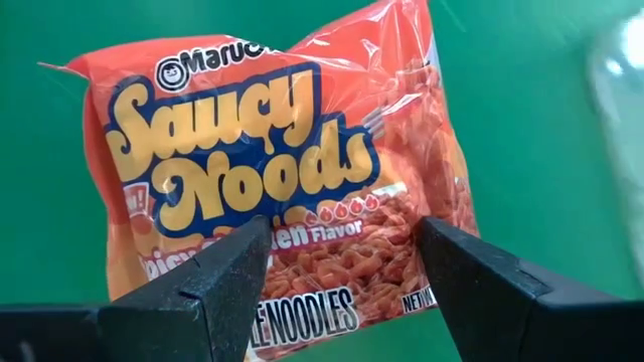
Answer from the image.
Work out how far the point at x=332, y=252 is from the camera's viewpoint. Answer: around 10.4 centimetres
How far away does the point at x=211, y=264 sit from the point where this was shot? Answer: around 7.2 centimetres
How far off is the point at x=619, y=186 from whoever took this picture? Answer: around 14.2 centimetres
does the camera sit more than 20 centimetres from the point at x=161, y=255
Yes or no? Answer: no
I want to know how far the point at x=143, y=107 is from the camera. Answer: around 10.4 centimetres
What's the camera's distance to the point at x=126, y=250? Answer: around 11.0 centimetres
